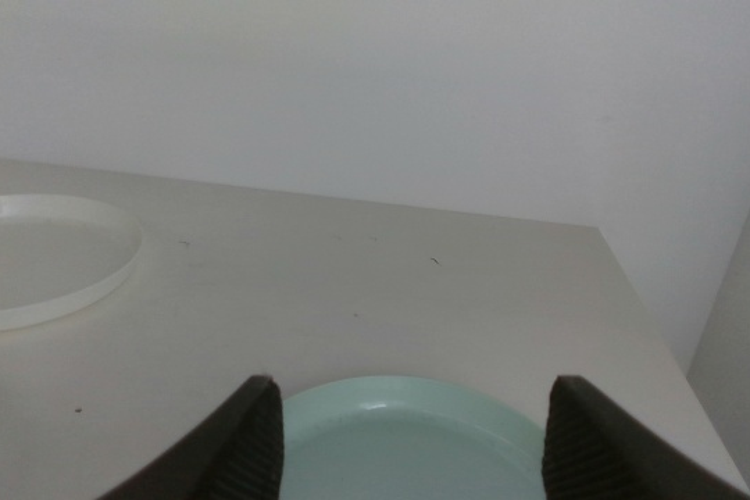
Will moving the gripper forward by 10 inches undershoot the mint green bowl located at (400,445) at the fingertips?
(a) No
(b) Yes
a
In the image, going from the mint green bowl located at (400,445) to the white bowl located at (25,264), is the direction up or down?
(a) up
(b) down
a
Tell me: which way should the gripper move sideways to line up with the white bowl located at (25,264), left or right?
(a) right
(b) left
b
Taking the mint green bowl located at (400,445) as the fixed target, in which direction, right or left, must the white bowl located at (25,264) travel within the frame?
(a) right
(b) left
a
Would the fingertips end up short of the white bowl located at (25,264) if the gripper moved forward exactly 20 inches?
(a) No
(b) Yes
a
